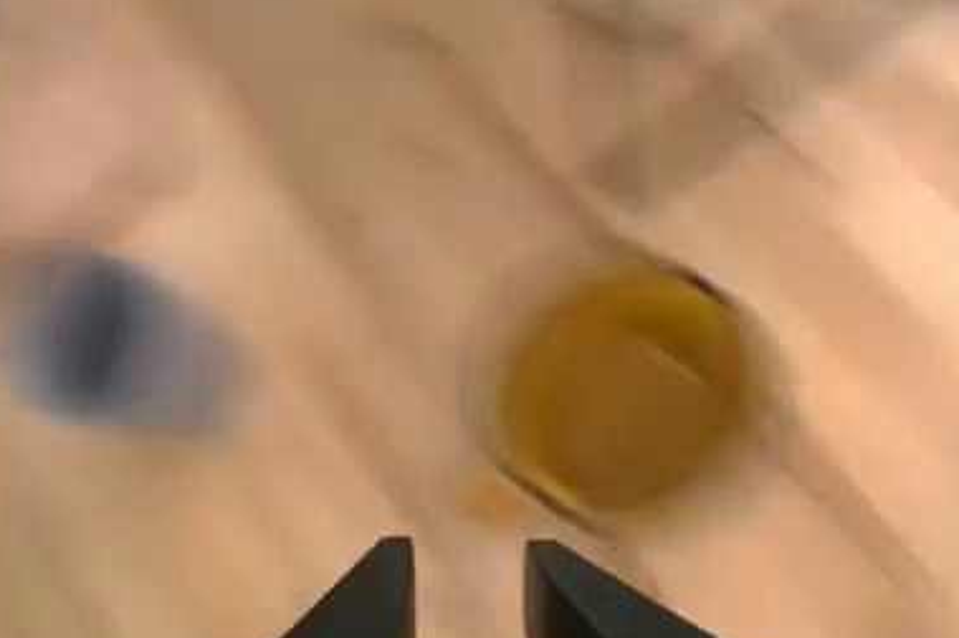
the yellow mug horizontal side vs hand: right
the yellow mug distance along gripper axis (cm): 30.5
